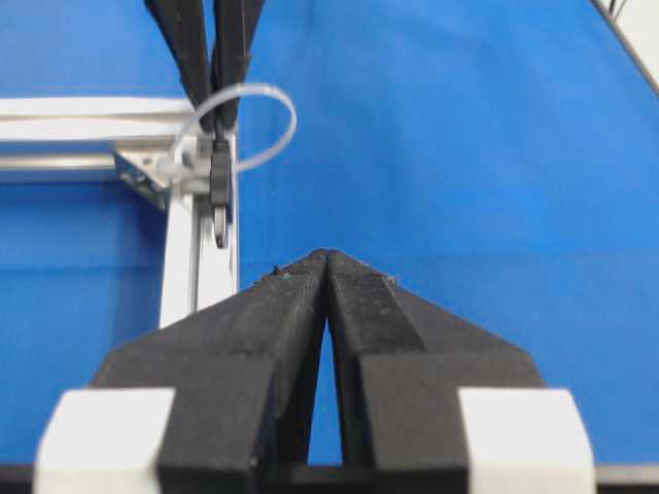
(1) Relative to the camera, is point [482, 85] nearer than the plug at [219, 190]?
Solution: no
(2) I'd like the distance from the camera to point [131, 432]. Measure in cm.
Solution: approximately 6.5 cm
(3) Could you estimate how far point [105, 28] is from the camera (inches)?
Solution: approximately 16.4 in
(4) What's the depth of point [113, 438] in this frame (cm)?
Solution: approximately 6.4 cm
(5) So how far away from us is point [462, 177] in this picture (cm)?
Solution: approximately 34.6 cm
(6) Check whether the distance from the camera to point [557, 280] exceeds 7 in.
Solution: yes
